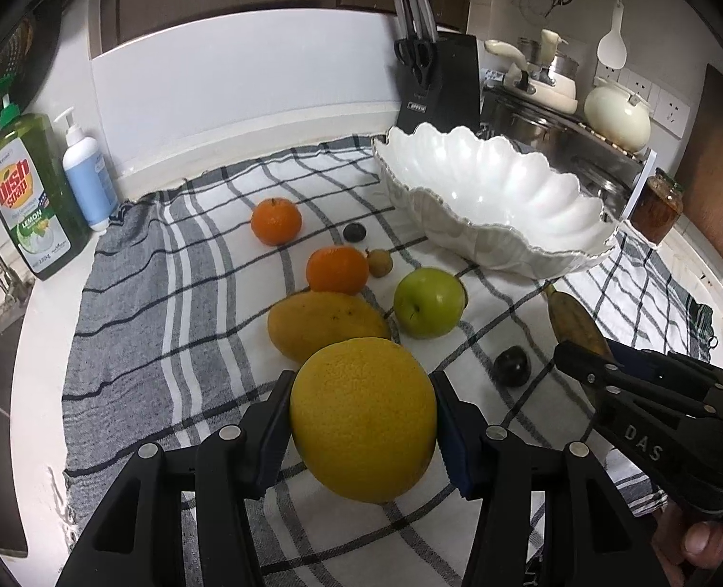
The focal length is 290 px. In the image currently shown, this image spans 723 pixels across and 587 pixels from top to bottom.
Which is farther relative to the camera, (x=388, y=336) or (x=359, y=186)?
(x=359, y=186)

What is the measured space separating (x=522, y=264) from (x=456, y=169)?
217 mm

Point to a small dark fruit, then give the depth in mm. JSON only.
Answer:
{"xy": [354, 232], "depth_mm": 271}

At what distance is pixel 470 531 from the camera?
0.117 meters

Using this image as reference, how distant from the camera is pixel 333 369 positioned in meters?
0.091

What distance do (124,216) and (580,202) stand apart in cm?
57.3

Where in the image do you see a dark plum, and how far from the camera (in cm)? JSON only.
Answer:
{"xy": [512, 367], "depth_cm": 17.3}

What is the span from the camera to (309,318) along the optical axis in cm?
17.1

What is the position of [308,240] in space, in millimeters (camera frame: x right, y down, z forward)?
(-50, -51, 273)

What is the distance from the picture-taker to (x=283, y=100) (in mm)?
394

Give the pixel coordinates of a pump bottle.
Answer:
[87, 178]

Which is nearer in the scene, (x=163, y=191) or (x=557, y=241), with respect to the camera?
(x=557, y=241)

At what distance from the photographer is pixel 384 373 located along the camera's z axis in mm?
89

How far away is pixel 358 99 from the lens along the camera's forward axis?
1.507 ft

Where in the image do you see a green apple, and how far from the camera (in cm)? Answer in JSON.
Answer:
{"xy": [429, 302], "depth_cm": 18.0}

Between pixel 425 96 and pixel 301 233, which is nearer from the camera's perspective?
pixel 301 233

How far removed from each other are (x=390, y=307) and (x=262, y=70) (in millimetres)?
411

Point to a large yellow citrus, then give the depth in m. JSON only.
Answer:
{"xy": [364, 422], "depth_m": 0.079}

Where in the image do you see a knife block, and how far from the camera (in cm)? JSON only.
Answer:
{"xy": [438, 83], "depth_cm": 38.4}

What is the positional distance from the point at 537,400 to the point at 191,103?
21.22 inches

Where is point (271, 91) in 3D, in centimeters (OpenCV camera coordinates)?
(-14.2, -32.2, 37.2)

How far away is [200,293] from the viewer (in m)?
0.223

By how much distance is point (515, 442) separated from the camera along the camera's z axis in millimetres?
64
